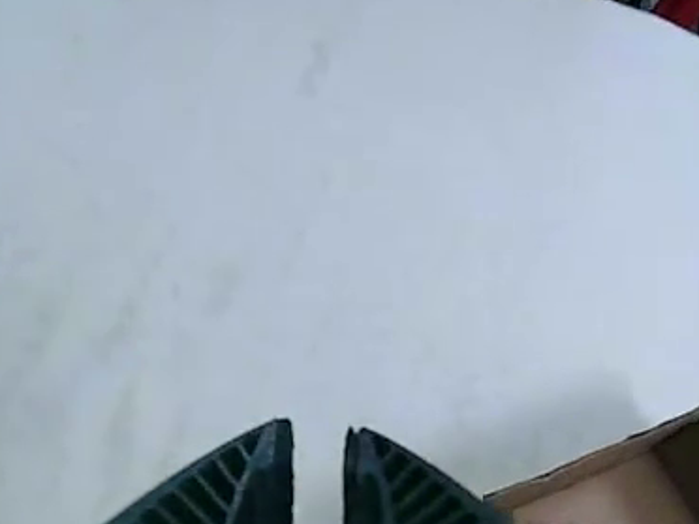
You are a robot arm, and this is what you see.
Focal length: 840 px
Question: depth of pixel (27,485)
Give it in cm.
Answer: 27.5

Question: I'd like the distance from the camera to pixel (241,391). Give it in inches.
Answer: 12.2

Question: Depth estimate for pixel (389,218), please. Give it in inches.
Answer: 14.4

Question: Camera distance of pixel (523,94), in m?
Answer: 0.425

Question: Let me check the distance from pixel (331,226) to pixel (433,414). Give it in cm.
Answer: 9.0

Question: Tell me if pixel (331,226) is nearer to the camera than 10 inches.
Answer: Nope

